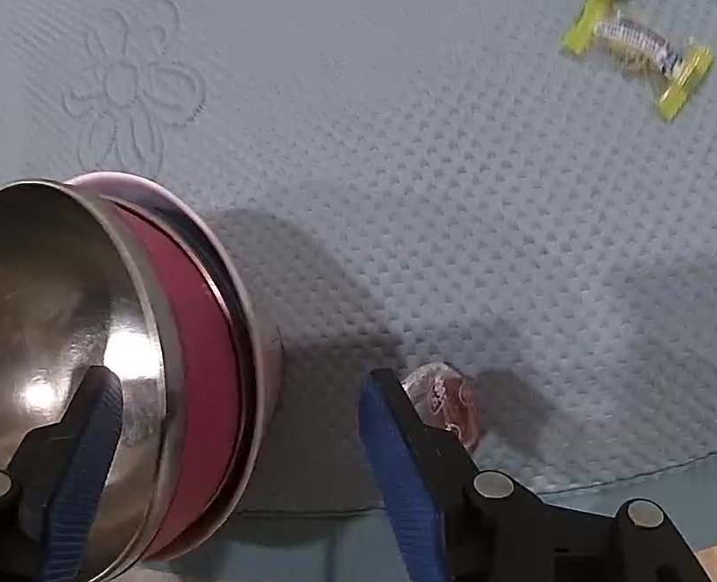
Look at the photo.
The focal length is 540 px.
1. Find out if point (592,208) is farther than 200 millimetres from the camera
no
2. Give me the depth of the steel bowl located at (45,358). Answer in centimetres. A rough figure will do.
14 centimetres
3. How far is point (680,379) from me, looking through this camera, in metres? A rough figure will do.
0.13 metres
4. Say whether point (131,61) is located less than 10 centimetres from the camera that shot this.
no
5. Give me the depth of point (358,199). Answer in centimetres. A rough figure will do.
17 centimetres
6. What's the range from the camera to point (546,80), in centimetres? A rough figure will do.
15 centimetres
